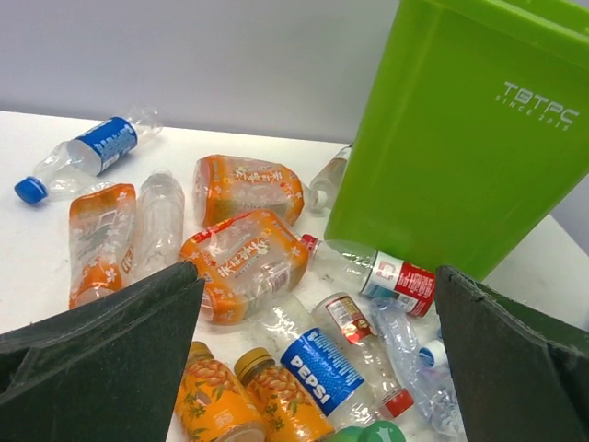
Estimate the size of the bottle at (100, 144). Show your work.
True span ≈ 22.1 cm
Edge pixels: (27, 203), (146, 109)
Span in pixels = sqrt((146 - 27)^2 + (203 - 109)^2) = 152 px
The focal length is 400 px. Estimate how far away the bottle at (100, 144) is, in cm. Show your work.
Depth = focal length * true span / span in pixels = 400 * 22.1 / 152 = 58.2 cm
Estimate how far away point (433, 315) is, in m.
0.536
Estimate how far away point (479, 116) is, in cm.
40.8
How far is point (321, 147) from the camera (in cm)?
80.6
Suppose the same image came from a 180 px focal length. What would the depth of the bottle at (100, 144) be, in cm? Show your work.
Depth = focal length * true span / span in pixels = 180 * 22.1 / 152 = 26.2 cm
